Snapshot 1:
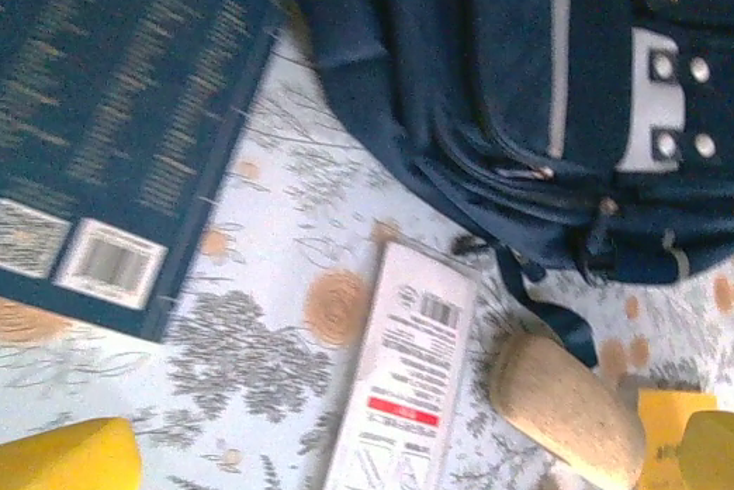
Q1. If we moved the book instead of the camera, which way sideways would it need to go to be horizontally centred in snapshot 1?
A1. Right

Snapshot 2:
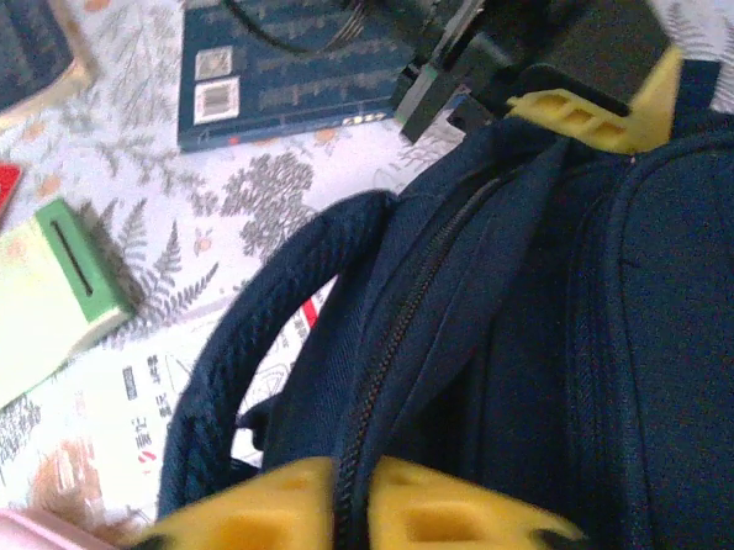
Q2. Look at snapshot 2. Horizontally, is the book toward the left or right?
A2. Left

